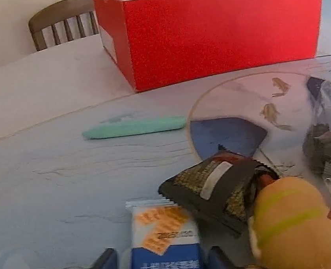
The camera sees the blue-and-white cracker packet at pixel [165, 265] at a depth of 143mm.
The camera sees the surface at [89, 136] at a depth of 273mm.
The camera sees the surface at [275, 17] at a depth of 334mm.
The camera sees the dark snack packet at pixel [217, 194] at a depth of 159mm.
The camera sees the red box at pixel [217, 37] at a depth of 326mm.
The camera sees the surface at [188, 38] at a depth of 315mm.
